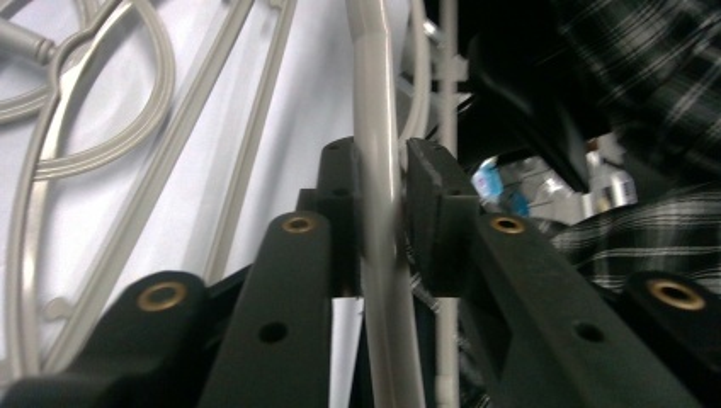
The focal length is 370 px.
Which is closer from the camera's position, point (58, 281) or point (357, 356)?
point (58, 281)

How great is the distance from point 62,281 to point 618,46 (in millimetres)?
566

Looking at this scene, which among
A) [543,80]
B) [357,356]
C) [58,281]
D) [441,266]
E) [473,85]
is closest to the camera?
[441,266]

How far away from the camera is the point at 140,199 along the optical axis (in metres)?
0.199

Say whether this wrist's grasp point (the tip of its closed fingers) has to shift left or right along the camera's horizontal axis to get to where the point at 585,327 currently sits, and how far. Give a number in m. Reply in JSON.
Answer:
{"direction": "right", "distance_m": 0.029}

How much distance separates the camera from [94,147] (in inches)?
7.40

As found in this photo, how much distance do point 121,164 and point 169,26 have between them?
3.91 inches

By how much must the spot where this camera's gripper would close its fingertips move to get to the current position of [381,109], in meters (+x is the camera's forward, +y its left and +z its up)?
(0.011, -0.002, 0.026)

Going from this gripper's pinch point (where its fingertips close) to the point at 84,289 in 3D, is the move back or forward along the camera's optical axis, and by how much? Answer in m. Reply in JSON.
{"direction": "forward", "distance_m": 0.067}

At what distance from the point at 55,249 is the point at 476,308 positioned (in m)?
0.192

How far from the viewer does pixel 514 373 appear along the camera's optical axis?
0.200ft

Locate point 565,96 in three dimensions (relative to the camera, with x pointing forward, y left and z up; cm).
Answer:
(51.9, -29.0, 15.3)

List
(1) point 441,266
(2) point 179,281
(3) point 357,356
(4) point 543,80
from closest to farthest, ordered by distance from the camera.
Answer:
(2) point 179,281 → (1) point 441,266 → (3) point 357,356 → (4) point 543,80

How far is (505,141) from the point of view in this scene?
1.537 ft

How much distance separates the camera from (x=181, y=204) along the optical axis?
0.212 m

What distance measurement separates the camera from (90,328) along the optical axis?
0.172 metres

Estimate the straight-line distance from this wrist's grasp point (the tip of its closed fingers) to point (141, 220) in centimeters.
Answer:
15.2

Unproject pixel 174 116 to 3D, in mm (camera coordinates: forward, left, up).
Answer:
(222, 112, 53)

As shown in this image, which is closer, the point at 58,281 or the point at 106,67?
the point at 58,281

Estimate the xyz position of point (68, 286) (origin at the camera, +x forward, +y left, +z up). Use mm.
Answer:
(171, 137, -39)

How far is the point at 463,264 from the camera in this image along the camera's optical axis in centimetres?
8.9

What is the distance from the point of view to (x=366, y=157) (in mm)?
111

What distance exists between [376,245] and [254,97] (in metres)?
0.199

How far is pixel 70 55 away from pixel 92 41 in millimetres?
15

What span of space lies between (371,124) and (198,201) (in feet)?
0.479

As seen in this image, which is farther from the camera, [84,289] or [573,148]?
[573,148]

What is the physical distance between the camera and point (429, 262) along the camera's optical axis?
90 mm
